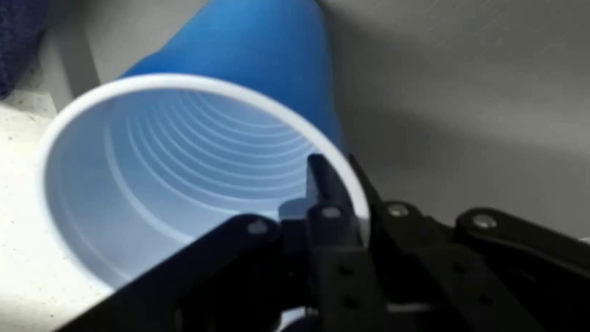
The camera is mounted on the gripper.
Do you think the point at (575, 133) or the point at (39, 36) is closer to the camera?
The point at (39, 36)

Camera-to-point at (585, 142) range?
254 mm

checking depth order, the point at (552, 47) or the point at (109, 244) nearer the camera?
The point at (109, 244)

